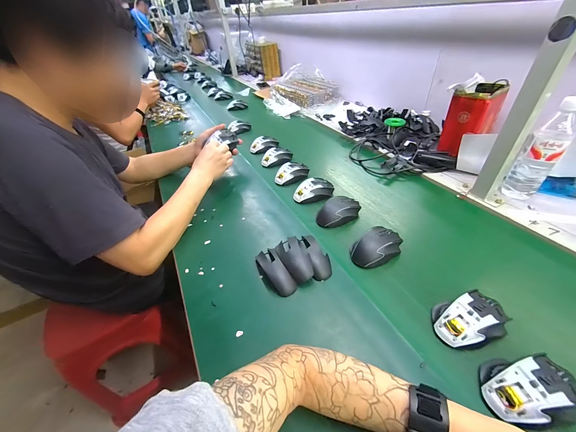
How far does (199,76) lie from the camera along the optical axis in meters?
1.931

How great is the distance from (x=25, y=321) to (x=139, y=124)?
1.349 meters

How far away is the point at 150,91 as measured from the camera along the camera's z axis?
1.183 metres

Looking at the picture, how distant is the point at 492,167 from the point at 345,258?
40.1cm

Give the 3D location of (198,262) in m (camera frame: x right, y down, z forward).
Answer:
(-0.195, 0.101, 0.532)

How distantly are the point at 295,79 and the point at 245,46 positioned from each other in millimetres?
711

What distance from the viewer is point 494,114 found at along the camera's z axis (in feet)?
2.133

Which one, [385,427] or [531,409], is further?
[531,409]

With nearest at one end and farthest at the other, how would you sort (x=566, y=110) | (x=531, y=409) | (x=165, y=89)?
1. (x=531, y=409)
2. (x=566, y=110)
3. (x=165, y=89)

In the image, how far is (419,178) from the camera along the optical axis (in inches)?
28.01

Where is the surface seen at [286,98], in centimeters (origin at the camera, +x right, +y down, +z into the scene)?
(-0.9, -60.0, 123.4)

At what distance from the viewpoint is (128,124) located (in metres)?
1.128

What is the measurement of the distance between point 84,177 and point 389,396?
572 mm

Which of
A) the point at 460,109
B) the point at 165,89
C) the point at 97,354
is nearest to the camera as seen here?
the point at 460,109

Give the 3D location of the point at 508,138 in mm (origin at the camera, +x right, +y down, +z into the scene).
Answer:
(459, -161, 504)

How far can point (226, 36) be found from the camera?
5.641 ft

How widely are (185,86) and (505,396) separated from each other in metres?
2.400

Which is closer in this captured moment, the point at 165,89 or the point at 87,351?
the point at 87,351

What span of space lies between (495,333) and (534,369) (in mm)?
57

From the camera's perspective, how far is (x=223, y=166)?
673 millimetres

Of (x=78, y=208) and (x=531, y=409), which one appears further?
(x=78, y=208)

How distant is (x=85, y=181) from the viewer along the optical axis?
438mm

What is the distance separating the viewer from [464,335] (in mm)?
362
